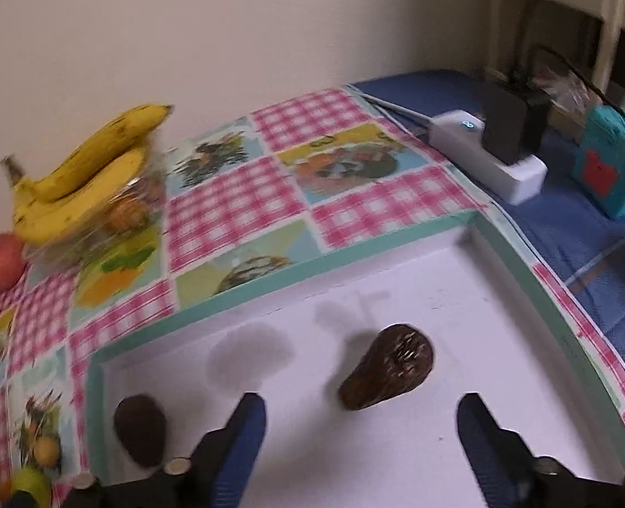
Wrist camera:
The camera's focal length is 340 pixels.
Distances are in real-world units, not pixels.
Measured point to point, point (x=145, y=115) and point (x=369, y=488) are 364 millimetres apart.
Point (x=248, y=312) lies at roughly 218 millimetres from the camera.
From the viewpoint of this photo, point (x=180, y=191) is 355 millimetres away.
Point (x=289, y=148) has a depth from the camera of 359 millimetres.
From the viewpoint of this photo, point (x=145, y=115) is 298 millimetres away.
